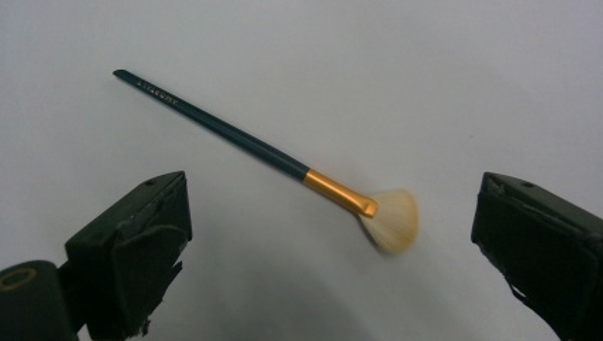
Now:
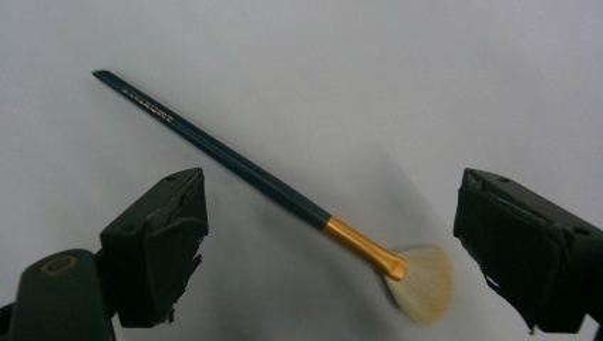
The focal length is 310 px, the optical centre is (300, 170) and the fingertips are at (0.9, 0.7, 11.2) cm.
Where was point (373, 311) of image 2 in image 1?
[353, 249]
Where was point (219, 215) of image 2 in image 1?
[221, 182]
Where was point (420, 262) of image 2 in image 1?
[389, 202]
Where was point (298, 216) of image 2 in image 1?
[283, 171]
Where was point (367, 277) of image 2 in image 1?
[346, 220]
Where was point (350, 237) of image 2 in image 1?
[327, 185]
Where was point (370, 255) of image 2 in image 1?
[345, 197]
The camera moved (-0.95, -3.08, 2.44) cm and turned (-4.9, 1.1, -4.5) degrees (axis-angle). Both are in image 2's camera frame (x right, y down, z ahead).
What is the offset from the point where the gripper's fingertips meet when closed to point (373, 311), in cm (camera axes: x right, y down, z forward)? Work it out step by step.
Same point in image 1: (353, 249)
Lens distortion: small
Without the rotation = (353, 249) rotated by (4.9, -1.1, 4.5) degrees = (341, 225)
Disparity in y = 225 - 311 = -86 px
Pixels from centre = 225 - 170 = 55 px
Depth = (focal length * move down - pixels from centre * move ahead) / disparity = (310 * (-3.08) - 55 * 2.44) / (-86) = (-954.8 - 134.2) / (-86) = -1089 / (-86) = 12.7 cm
Right of the camera = (x - centre x) * depth / focal length = (373 - 300) * 12.7 / 310 = 3.0 cm
Down from the camera = (y - centre y) * depth / focal length = (311 - 170) * 12.7 / 310 = 5.8 cm
From the fingertips = (right, down, depth) - fingertips = (3.0, 5.8, 12.7) - (0.9, 0.7, 11.2) = (2.1, 5.1, 1.5) cm
If I closed now, would that point be between the fingertips? no
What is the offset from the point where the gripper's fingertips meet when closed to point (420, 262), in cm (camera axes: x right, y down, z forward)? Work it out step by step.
Same point in image 1: (389, 202)
Lens distortion: small
Without the rotation = (389, 202) rotated by (4.9, -1.1, 4.5) degrees = (380, 182)
Disparity in y = 182 - 262 = -80 px
Pixels from centre = 182 - 170 = 12 px
Depth = (focal length * move down - pixels from centre * move ahead) / disparity = (310 * (-3.08) - 12 * 2.44) / (-80) = (-954.8 - 29.28) / (-80) = -984.08 / (-80) = 12.3 cm
Right of the camera = (x - centre x) * depth / focal length = (420 - 300) * 12.3 / 310 = 4.8 cm
Down from the camera = (y - centre y) * depth / focal length = (262 - 170) * 12.3 / 310 = 3.7 cm
From the fingertips = (right, down, depth) - fingertips = (4.8, 3.7, 12.3) - (0.9, 0.7, 11.2) = (3.9, 3.0, 1.1) cm
If I closed now, would that point be between the fingertips? no
